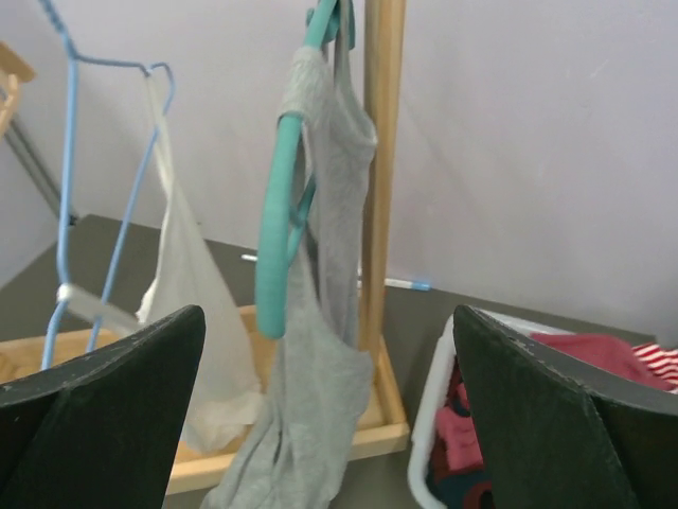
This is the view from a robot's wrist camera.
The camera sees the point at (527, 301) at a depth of 68.4 centimeters.
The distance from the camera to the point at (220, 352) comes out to 50.5 centimeters.
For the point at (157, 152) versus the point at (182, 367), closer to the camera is the point at (182, 367).
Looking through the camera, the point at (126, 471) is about 9.3 centimeters away.
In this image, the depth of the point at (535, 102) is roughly 47.3 centimeters.
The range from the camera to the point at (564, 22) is 41.4 centimeters.
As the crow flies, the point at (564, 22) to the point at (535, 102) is 8.3 centimeters.
